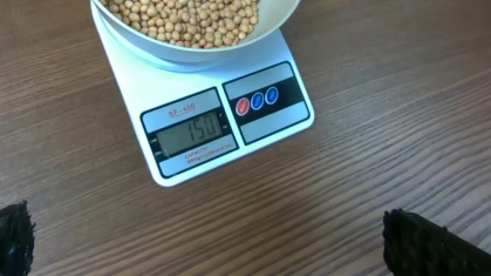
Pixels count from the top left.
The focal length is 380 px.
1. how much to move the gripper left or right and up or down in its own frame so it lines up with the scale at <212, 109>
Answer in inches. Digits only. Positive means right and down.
(-0.2, 3.1)
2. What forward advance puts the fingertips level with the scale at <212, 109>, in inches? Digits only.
8.2
